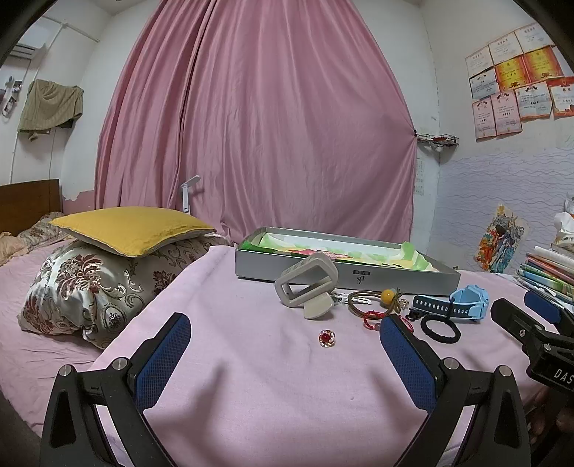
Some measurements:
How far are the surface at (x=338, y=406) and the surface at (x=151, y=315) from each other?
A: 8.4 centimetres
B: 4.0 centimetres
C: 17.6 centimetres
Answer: C
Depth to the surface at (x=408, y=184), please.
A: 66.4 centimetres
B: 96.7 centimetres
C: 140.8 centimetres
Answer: C
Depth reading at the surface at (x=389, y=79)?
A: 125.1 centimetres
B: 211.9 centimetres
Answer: A
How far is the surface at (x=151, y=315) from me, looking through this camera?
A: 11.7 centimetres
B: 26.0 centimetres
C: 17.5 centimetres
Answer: C
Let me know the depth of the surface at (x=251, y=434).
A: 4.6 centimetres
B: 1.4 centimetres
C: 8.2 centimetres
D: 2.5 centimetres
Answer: C
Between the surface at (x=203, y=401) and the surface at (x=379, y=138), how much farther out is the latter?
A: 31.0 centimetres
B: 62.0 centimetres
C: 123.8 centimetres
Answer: C
